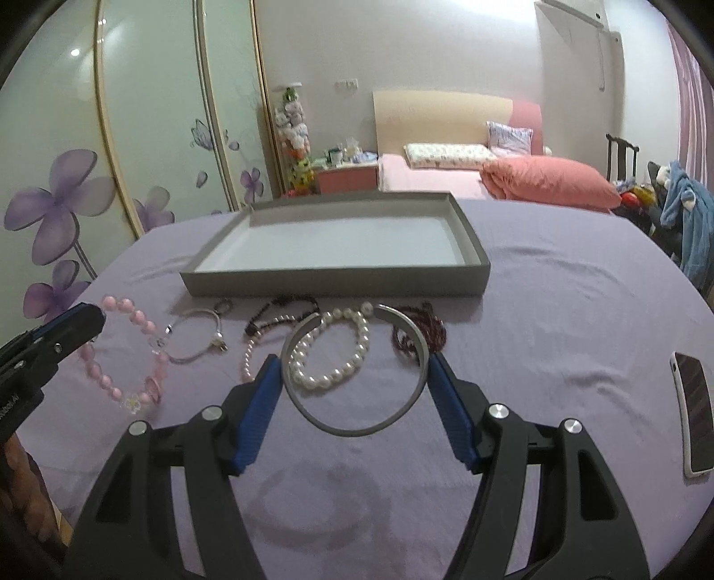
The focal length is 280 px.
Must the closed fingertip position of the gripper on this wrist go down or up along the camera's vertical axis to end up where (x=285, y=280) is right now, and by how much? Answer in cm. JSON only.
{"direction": "up", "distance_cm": 4.6}

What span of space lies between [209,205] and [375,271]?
56.21 inches

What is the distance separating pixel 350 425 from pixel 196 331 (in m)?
0.179

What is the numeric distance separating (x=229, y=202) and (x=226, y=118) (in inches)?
21.96

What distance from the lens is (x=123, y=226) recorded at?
0.698 metres

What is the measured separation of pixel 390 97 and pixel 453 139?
602 mm

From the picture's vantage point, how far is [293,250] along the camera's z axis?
339mm

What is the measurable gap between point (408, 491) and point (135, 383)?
0.244 m

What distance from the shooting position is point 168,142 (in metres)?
0.909

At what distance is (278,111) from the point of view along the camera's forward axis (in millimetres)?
1739

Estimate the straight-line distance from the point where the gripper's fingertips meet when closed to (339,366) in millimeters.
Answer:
70

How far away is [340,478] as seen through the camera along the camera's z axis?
0.129 m

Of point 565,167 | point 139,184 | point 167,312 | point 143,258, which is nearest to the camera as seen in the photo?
point 167,312

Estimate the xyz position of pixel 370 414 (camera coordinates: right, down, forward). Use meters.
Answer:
(0.009, 0.078, 0.162)

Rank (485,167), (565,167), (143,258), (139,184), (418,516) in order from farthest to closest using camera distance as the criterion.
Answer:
(485,167) → (565,167) → (139,184) → (143,258) → (418,516)

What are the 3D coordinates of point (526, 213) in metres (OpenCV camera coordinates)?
(0.287, -0.130, 0.385)

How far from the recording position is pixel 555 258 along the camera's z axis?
0.274m

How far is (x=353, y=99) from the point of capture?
1.797 meters

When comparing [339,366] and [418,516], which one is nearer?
[418,516]

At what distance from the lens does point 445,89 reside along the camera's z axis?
165.7cm

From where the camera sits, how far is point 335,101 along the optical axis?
180.9cm

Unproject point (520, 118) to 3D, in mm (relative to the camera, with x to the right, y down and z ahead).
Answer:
(1361, -1424, 1622)

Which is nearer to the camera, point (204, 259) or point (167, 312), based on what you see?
point (167, 312)

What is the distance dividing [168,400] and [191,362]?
0.140ft

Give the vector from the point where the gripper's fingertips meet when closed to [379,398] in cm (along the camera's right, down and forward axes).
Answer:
(1.4, 3.4, 4.2)

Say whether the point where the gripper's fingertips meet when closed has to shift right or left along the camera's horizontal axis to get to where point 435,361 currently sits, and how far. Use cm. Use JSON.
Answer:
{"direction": "right", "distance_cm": 3.1}

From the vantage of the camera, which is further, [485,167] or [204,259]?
[485,167]
